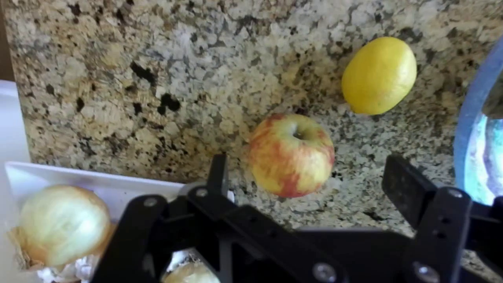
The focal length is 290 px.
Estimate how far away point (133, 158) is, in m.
0.356
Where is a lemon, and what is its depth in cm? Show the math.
Location: (379, 75)
Edges: (356, 51), (400, 100)
Span in pixels = √((400 - 356)² + (100 - 51)²) = 66 px
Real span ≈ 5.7 cm
Distance from the camera = focal length · real span / span in pixels = 290 · 5.7 / 66 = 25.0 cm
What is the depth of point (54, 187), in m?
0.322
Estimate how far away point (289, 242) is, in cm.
8.0
